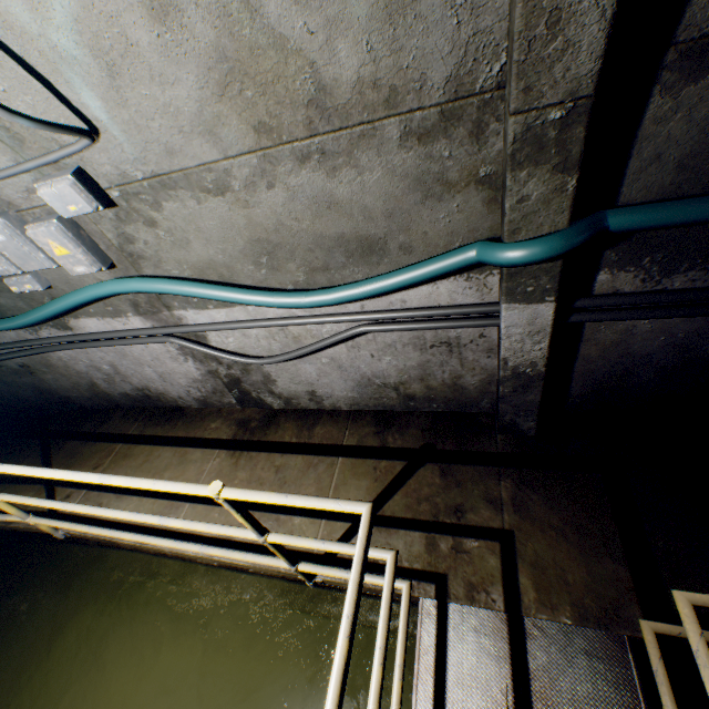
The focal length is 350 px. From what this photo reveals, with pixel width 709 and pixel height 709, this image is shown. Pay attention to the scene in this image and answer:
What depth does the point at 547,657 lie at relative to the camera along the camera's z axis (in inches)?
71.7

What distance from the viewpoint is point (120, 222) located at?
230cm

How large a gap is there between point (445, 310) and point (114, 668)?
418 cm

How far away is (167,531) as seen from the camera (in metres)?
2.89

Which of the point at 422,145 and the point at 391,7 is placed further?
the point at 422,145

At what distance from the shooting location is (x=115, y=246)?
247cm

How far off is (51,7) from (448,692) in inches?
135

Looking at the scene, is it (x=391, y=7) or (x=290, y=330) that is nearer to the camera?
(x=391, y=7)

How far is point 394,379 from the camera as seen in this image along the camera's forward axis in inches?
115

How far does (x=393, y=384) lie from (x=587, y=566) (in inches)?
66.1

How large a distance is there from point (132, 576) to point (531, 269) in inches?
184

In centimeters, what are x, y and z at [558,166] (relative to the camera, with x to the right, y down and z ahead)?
(81, -74, 140)

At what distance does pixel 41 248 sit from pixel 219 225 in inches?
56.1

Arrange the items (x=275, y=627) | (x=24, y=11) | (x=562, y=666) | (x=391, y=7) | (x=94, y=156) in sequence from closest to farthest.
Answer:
1. (x=391, y=7)
2. (x=24, y=11)
3. (x=562, y=666)
4. (x=94, y=156)
5. (x=275, y=627)

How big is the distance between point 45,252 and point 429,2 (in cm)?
283

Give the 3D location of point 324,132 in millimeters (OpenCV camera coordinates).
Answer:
(-141, -1030, 1645)

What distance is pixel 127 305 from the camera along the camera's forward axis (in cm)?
294

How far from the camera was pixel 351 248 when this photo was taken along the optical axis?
6.98 ft

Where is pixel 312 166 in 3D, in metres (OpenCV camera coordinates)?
(-0.21, -0.95, 1.79)

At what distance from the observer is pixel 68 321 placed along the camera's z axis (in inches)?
129

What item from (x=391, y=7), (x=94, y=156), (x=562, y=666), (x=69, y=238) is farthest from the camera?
(x=69, y=238)

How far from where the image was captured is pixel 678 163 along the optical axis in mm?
1507
